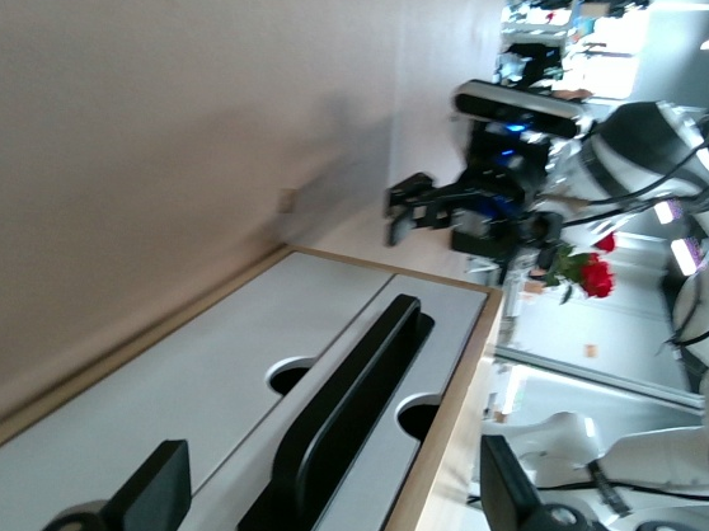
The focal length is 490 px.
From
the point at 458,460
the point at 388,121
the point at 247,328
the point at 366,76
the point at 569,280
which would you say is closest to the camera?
the point at 458,460

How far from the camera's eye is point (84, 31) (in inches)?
9.52

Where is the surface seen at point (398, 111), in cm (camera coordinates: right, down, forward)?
(6.1, -21.5, 68.2)

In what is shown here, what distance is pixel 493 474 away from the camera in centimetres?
13.0

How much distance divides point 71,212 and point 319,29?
0.940ft

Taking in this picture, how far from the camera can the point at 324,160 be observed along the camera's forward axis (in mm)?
508

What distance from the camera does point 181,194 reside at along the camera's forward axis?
0.33 m

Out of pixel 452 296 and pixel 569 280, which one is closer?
pixel 452 296

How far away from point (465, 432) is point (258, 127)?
0.27 meters

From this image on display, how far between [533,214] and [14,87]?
1.300 ft

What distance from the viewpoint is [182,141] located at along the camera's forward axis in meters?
0.32

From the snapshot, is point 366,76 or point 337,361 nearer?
point 337,361

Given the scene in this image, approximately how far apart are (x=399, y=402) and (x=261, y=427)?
0.249 ft

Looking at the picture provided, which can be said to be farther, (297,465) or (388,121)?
(388,121)

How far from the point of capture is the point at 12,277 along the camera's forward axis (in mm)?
236

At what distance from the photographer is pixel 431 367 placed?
0.992ft

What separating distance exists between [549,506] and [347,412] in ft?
0.52

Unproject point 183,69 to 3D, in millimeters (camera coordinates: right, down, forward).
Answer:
(-106, -122, 305)

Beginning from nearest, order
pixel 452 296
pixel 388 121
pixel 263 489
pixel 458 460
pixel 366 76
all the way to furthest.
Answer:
1. pixel 263 489
2. pixel 458 460
3. pixel 452 296
4. pixel 366 76
5. pixel 388 121

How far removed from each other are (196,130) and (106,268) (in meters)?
0.11

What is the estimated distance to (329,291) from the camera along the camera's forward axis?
1.286ft

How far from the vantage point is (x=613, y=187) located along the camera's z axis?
0.51 m

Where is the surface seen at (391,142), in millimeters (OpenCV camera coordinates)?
(53, -171, 683)
